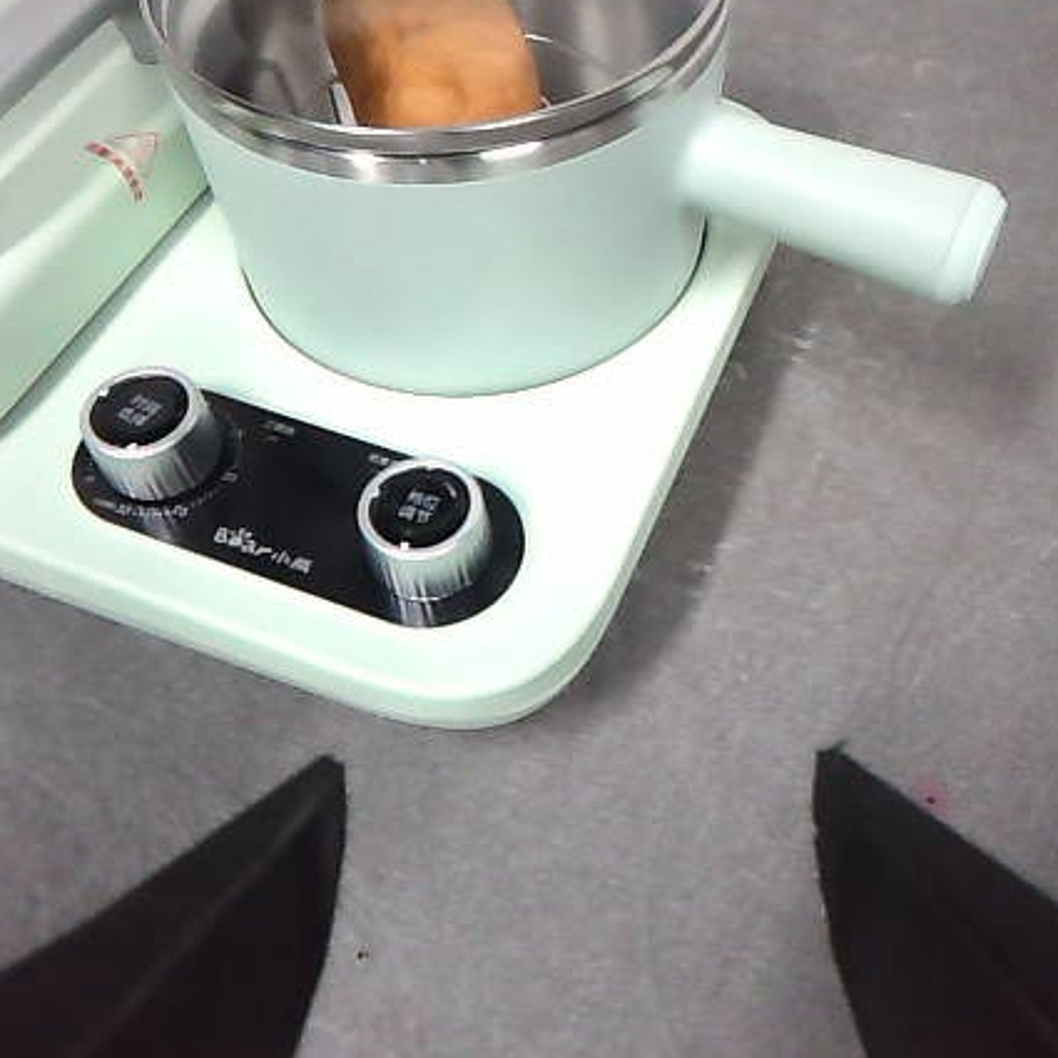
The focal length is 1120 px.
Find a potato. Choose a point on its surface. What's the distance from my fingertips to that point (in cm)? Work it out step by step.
Where the fingertips would meet: pixel (581, 791), depth ≈ 12.3 cm
Potato: pixel (431, 41), depth ≈ 30.0 cm
Ahead = object depth - fingertip depth = 30.0 - 12.3 = 17.7 cm
Right of the fingertips ≈ -3.8 cm
Down from the fingertips ≈ -15.8 cm
Straight-line distance = sqrt(ahead^2 + right^2 + down^2) = sqrt(17.7^2 + (-3.8)^2 + (-15.8)^2) = 24.0 cm
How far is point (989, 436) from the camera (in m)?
0.393
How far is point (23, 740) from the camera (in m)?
0.337
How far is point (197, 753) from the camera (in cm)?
33.4
